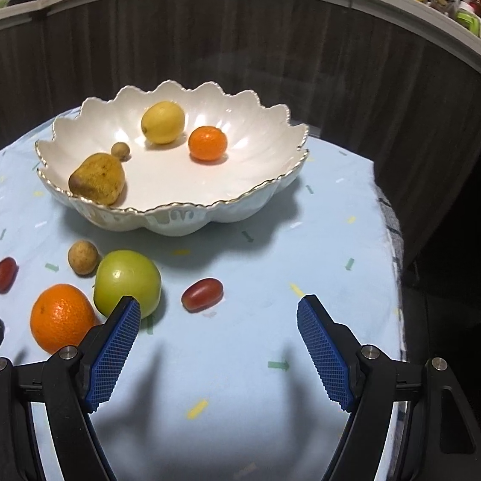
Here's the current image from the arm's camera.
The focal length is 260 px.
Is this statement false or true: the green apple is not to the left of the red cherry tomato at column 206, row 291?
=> false
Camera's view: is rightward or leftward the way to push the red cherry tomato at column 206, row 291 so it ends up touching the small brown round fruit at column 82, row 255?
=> leftward
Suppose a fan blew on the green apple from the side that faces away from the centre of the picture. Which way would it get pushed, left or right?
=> right
